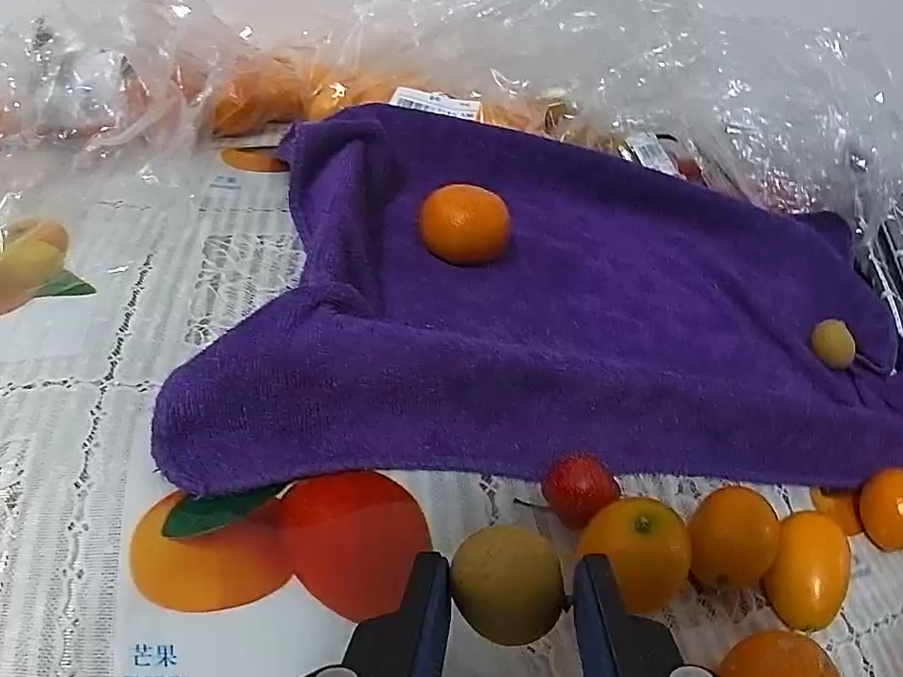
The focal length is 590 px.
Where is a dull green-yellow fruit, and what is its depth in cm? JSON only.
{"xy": [508, 585], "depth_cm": 11.3}
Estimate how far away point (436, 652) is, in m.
0.10
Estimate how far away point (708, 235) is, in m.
0.36
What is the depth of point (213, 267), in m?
0.21
